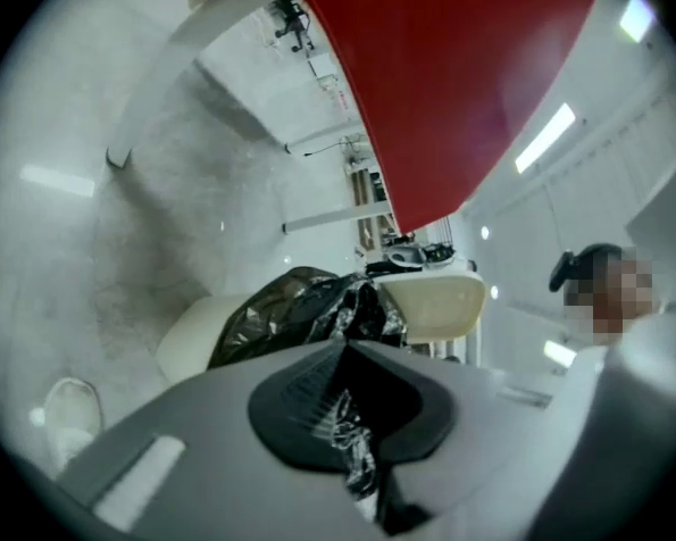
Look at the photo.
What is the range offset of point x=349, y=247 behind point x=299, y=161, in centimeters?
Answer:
109.2 cm
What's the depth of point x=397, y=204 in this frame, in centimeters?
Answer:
47.6 cm
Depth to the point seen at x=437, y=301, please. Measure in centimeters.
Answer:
26.4 cm
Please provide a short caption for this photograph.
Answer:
Fisheye view of a bright indoor workspace
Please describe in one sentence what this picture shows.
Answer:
A tilted fisheye view of a bright indoor space shows crumpled black plastic over a pale object, a large red panel, a grey surface in the foreground, and a person whose face is pixelated.
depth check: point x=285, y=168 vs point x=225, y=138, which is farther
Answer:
Point x=285, y=168
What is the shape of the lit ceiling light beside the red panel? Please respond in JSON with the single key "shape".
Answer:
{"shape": "long, narrow rectangle"}
